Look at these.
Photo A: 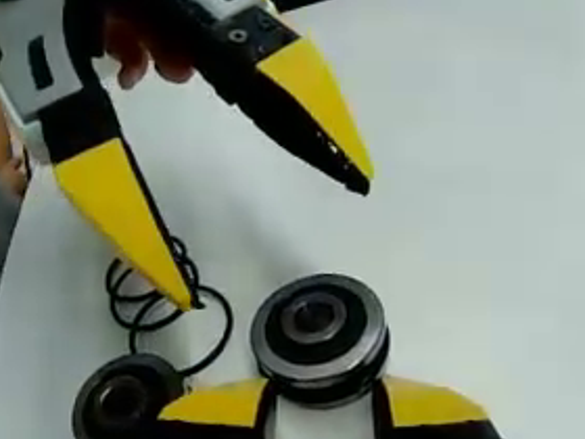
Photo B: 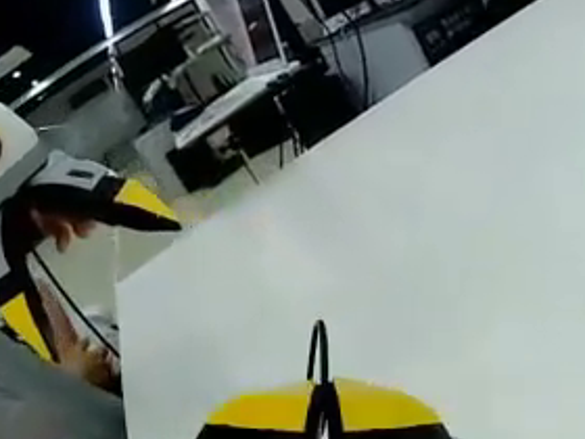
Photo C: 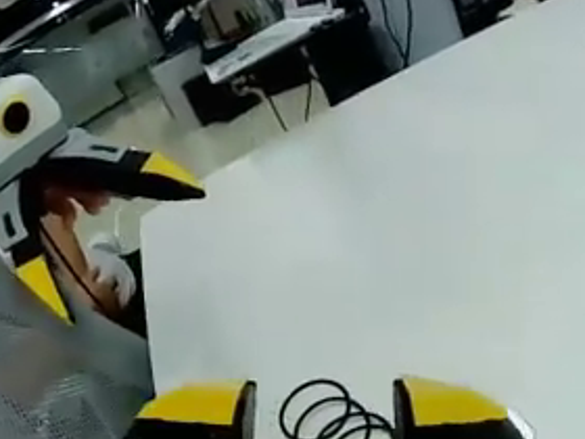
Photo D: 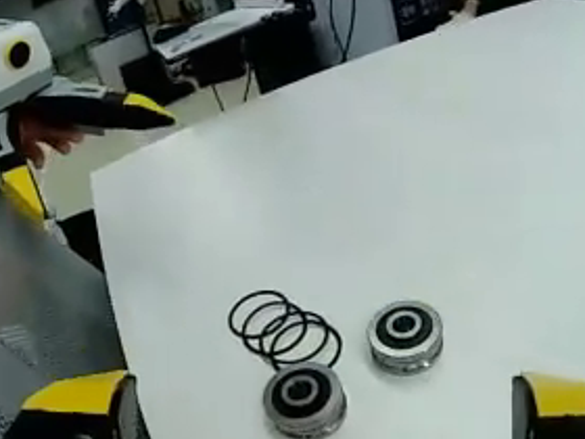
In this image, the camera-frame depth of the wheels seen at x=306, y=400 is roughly 20.7 cm.
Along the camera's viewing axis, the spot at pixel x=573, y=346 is 20.1 cm out.
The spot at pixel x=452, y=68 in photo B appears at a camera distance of 66.9 cm.
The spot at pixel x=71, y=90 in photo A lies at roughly 11.1 cm from the camera.
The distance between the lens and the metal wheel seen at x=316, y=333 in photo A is 12.4 cm.
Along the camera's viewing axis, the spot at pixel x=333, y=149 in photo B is 62.4 cm out.
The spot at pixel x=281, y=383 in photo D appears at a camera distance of 22.2 cm.
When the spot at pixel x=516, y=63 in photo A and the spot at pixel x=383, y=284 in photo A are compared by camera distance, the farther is the spot at pixel x=516, y=63 in photo A.
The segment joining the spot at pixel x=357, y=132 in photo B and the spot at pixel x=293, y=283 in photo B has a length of 33.2 cm.
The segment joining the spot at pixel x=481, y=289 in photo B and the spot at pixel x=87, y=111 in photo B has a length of 526.6 cm.
